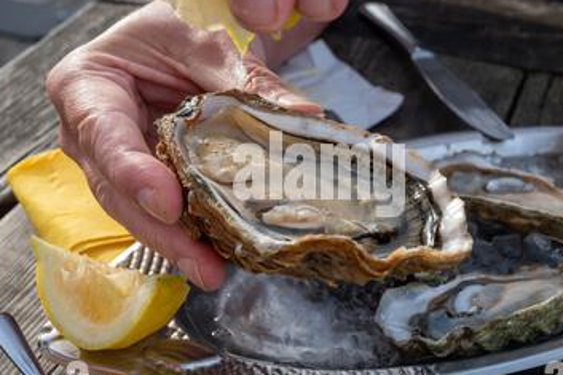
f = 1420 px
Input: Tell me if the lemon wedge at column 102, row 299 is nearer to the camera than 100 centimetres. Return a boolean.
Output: true
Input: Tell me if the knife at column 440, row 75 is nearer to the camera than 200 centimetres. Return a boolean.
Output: true
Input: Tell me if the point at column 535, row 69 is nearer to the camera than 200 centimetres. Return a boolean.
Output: true
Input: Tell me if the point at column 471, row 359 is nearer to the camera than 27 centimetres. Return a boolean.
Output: false
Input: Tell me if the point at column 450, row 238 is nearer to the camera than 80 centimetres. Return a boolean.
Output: true
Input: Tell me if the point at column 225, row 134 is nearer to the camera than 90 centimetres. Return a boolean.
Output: true
